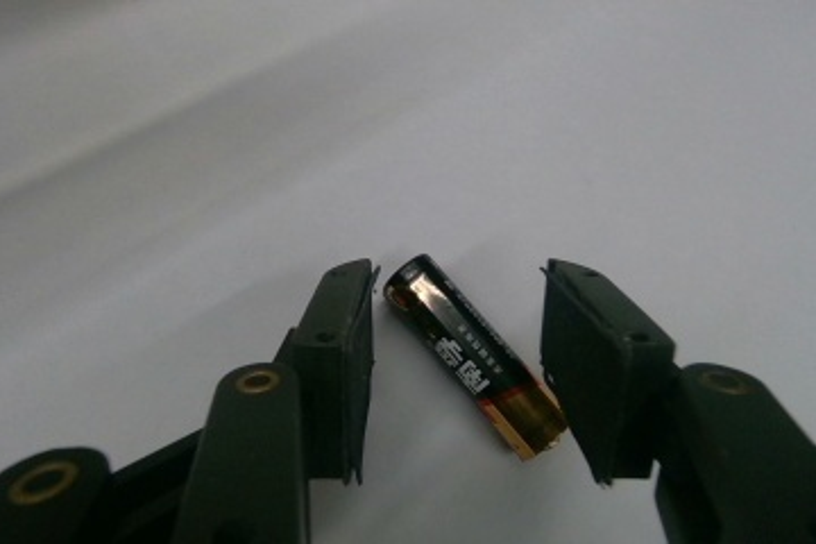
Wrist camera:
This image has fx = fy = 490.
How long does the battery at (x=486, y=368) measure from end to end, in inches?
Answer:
I make the battery at (x=486, y=368) about 2.0 in.
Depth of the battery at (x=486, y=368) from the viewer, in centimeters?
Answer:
Around 10.8 cm.
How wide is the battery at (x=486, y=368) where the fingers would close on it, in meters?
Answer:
Just about 0.014 m.
